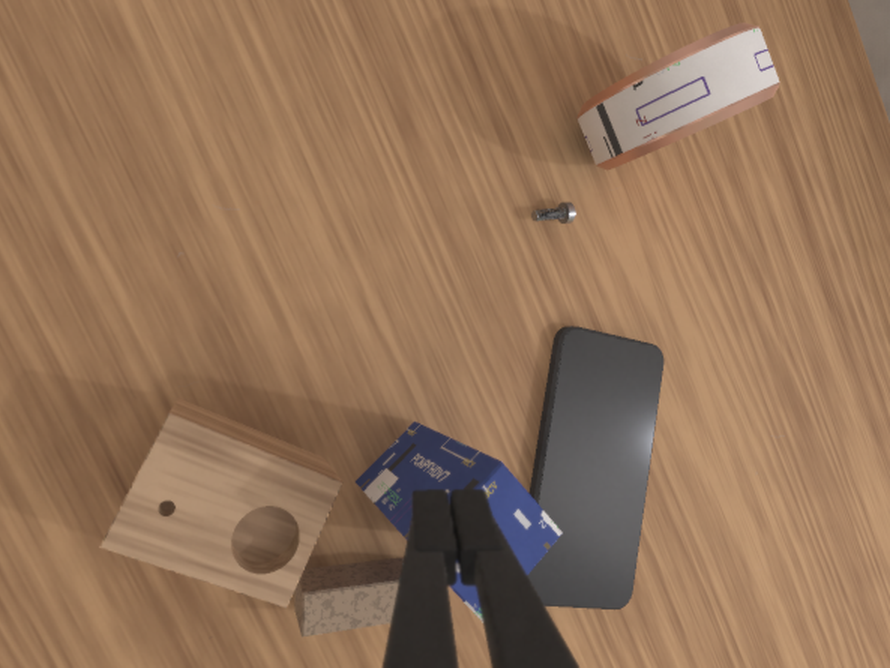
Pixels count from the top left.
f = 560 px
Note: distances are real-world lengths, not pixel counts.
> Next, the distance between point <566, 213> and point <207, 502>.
around 21.5 centimetres
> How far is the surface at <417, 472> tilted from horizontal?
around 90°
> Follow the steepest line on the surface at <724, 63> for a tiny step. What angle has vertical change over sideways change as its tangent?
around 14°
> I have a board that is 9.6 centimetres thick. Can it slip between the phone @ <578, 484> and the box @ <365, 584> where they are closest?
no
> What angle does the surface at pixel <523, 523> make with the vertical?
around 90°
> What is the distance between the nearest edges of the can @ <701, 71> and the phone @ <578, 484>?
around 8.1 centimetres
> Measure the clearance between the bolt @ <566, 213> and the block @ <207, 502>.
around 15.8 centimetres
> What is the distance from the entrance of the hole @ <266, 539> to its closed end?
around 1.2 centimetres
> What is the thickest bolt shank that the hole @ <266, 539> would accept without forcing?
around 2.4 centimetres
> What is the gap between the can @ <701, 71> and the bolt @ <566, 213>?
around 2.2 centimetres
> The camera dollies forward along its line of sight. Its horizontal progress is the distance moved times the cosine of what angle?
around 68°
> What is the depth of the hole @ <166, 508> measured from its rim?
around 0.6 centimetres
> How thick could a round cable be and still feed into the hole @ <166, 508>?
around 0.5 centimetres
